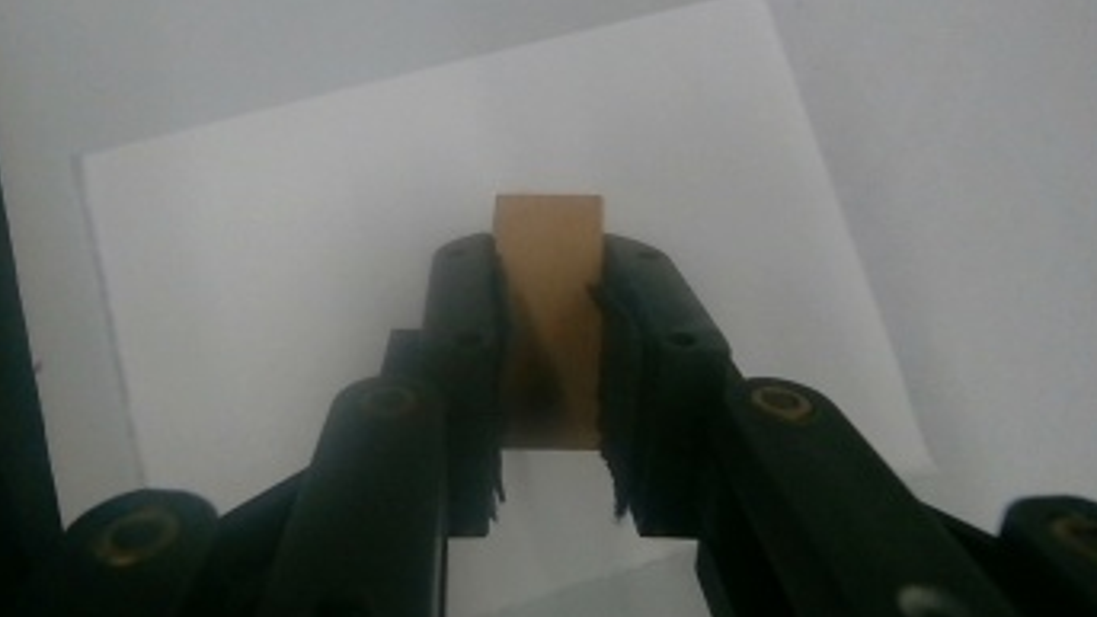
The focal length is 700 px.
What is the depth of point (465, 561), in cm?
13.0
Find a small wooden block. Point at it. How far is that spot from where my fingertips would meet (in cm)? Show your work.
Where the fingertips would meet: pixel (543, 315), depth ~ 11.2 cm
Small wooden block: pixel (548, 311), depth ~ 9.8 cm
Ahead = object depth - fingertip depth = 9.8 - 11.2 = -1.4 cm
Right of the fingertips ~ 0.0 cm
Down from the fingertips ~ -0.1 cm
Straight-line distance = sqrt(ahead**2 + right**2 + down**2) = sqrt((-1.4)**2 + 0.0**2 + (-0.1)**2) = 1.4 cm
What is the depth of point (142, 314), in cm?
13.4
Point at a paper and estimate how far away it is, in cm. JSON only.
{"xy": [295, 257], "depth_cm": 13.7}
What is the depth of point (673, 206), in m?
0.14
